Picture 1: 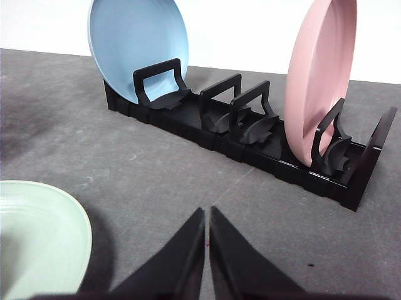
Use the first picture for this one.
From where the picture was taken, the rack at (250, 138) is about 38 cm away.
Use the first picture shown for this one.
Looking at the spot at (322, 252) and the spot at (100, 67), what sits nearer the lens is the spot at (322, 252).
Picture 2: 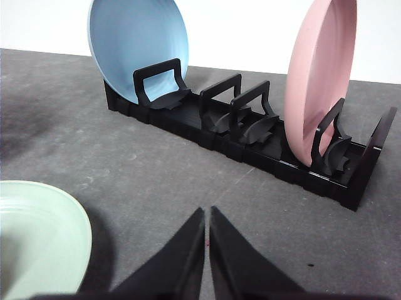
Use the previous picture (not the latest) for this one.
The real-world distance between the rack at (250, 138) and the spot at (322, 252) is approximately 17 cm.
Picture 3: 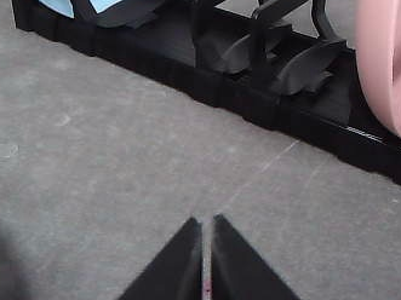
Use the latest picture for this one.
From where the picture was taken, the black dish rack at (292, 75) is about 38 cm away.
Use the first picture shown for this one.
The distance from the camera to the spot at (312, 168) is 32 cm.
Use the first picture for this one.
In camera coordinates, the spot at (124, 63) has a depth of 45 cm.
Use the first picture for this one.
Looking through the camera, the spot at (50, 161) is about 36 cm away.
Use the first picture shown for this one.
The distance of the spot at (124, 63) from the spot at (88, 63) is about 31 cm.
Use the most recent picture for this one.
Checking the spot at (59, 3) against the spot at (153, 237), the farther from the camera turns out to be the spot at (59, 3).
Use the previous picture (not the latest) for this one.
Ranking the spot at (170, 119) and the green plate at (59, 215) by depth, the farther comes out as the spot at (170, 119).
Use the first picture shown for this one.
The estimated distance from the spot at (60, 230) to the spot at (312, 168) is 26 cm.
